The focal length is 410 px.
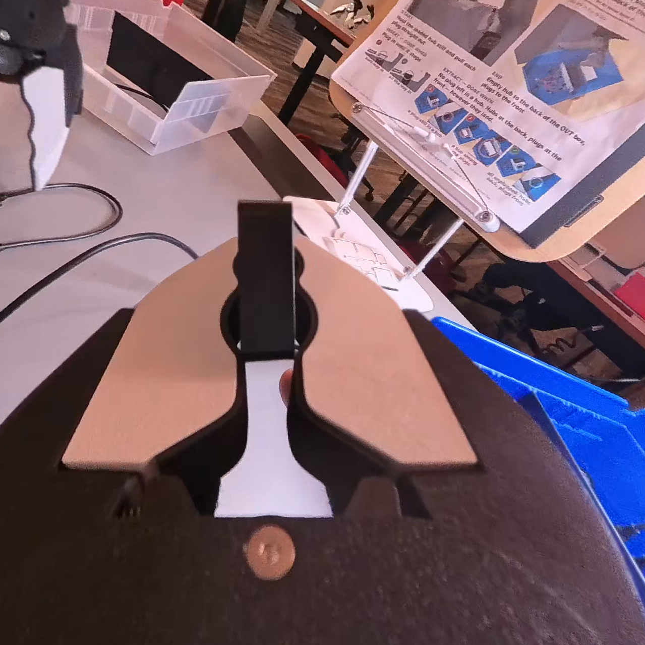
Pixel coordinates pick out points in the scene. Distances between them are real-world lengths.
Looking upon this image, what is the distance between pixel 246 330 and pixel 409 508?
0.133 feet

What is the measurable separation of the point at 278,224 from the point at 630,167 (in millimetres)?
442

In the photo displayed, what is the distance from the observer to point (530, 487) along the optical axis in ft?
0.226

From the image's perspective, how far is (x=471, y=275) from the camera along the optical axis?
10.223 feet

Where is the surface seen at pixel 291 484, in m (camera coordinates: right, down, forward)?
(-0.024, 0.106, 0.291)

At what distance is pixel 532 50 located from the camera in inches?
16.00

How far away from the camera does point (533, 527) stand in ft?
0.211

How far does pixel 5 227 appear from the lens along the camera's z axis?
0.889 ft

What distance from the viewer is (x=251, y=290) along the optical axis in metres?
0.080

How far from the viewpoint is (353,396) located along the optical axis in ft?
0.256

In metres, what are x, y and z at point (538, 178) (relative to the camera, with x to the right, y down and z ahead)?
(0.208, -0.145, 0.414)

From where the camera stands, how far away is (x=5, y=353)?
223 millimetres

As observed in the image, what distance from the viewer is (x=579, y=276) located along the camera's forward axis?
1.478 m

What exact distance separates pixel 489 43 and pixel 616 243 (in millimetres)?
1400

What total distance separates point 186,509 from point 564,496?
0.055 m

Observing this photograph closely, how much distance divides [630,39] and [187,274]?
0.490 metres

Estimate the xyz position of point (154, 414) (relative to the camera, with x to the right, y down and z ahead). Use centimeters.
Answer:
(-3.0, 1.5, 7.0)
